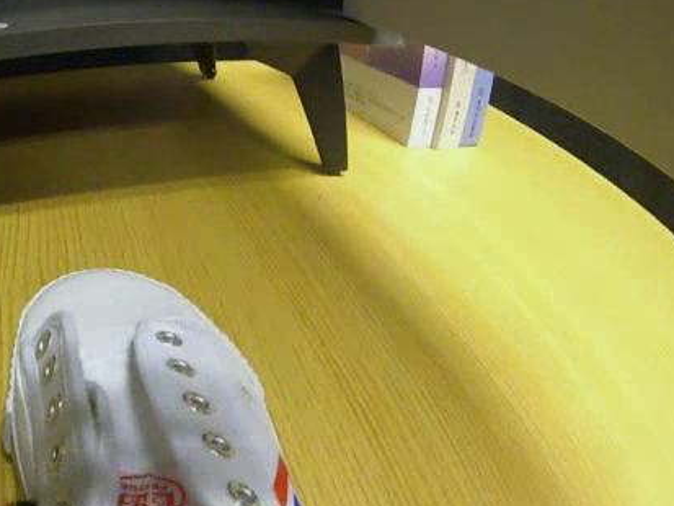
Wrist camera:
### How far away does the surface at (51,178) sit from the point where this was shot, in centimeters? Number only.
30.2

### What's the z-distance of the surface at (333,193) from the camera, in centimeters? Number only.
35.8

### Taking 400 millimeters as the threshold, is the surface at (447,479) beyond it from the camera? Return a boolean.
false

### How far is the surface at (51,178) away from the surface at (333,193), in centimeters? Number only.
18.6

